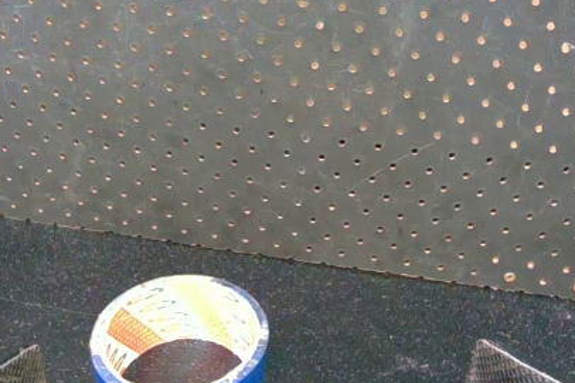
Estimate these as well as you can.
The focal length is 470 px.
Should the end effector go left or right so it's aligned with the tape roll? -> Left.
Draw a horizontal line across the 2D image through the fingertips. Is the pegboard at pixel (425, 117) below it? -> No.
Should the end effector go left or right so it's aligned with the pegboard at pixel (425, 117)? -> Right.
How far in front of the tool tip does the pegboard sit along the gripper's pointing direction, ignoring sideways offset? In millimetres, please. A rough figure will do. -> About 226 mm.
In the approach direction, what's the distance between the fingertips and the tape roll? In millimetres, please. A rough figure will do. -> About 143 mm.
